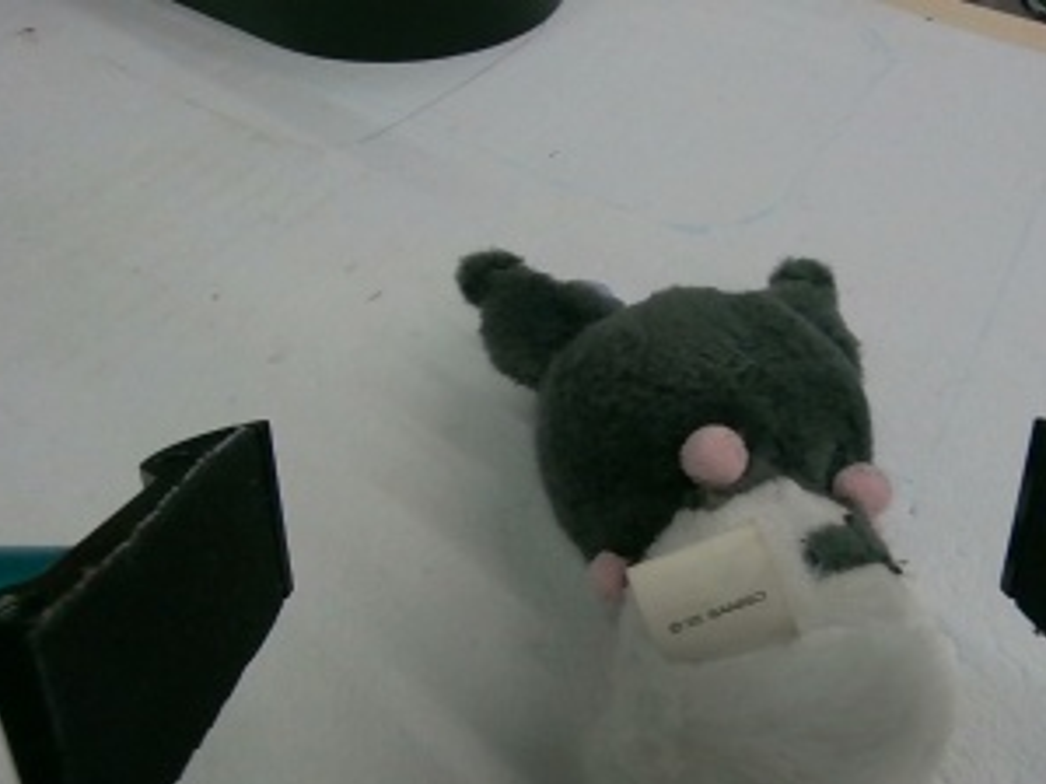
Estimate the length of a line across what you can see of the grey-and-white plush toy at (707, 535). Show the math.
True size: about 5.1 cm
Edge pixels: (587, 567), (885, 490)
Size in pixels = sqrt((885 - 587)^2 + (567 - 490)^2) = 308 px
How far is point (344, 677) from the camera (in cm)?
14.6
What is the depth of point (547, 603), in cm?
15.7
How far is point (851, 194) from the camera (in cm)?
25.1
